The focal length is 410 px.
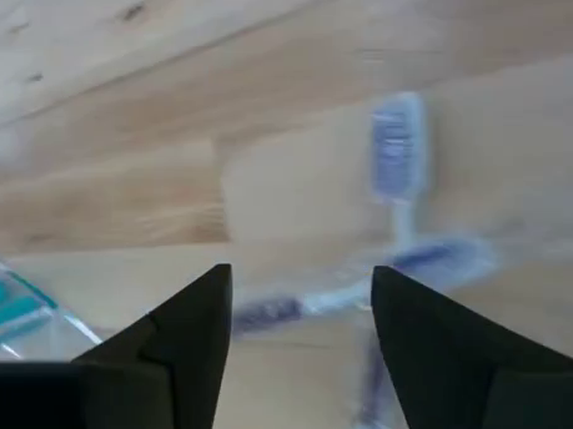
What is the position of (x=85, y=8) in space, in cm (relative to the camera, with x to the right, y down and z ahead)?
(-9.7, -10.0, 18.9)

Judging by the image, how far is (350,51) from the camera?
13.6cm

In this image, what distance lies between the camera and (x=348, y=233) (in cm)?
14.9

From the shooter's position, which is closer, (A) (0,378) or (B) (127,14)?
(A) (0,378)

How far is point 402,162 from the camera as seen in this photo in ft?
0.443

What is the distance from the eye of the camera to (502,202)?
124mm

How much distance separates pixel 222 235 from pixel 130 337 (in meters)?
0.111

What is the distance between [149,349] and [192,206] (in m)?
0.124

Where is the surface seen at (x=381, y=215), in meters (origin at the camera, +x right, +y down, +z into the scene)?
(0.033, 0.000, 0.142)

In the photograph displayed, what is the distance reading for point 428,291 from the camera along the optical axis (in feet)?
0.291

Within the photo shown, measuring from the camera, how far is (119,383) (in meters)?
0.043

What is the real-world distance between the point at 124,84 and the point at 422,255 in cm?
15.2

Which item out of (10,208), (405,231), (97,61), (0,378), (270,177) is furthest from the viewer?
(10,208)

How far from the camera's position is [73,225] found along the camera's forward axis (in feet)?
0.745

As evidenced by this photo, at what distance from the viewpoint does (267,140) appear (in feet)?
0.516

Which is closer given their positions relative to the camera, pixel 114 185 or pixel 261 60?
pixel 261 60

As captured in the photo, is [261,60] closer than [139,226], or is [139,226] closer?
[261,60]

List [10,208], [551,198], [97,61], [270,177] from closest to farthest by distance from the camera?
[551,198], [270,177], [97,61], [10,208]

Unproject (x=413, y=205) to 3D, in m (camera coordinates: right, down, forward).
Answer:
(0.042, -0.003, 0.136)

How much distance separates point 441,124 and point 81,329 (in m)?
0.232

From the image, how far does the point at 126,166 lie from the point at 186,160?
0.040m

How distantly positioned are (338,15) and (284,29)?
21mm

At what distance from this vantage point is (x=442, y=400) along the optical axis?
7.3cm
